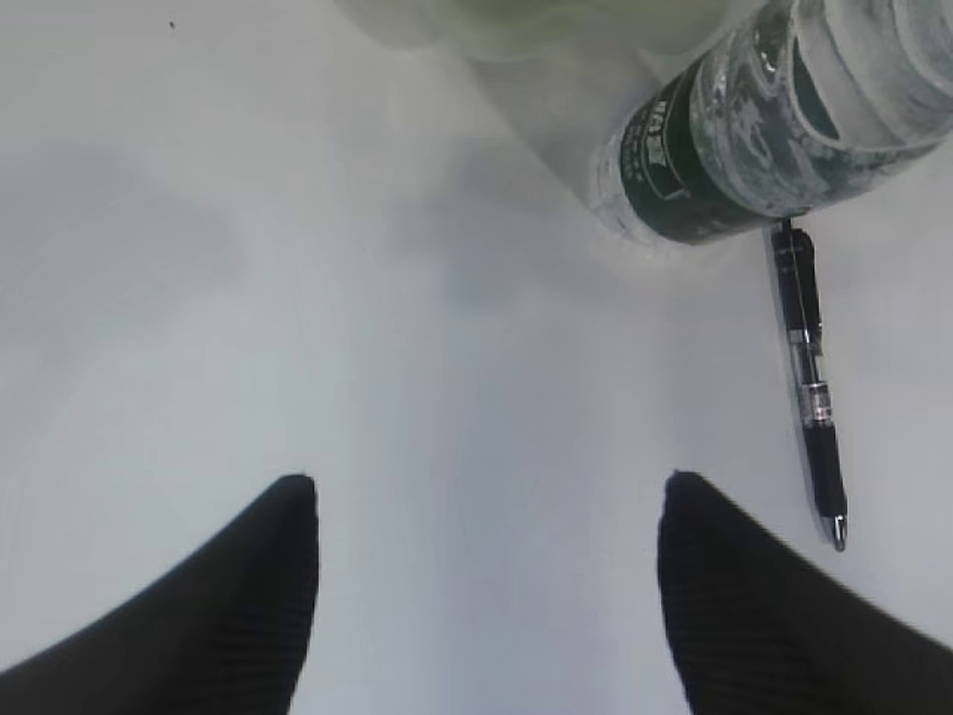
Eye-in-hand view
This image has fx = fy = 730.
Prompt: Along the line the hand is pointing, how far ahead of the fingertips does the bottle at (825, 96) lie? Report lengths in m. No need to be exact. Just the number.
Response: 0.08

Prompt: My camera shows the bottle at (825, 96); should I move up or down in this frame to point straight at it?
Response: up

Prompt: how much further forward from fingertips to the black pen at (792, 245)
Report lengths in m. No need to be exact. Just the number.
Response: 0.20

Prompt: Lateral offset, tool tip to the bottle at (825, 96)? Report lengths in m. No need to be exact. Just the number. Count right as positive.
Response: 0.08

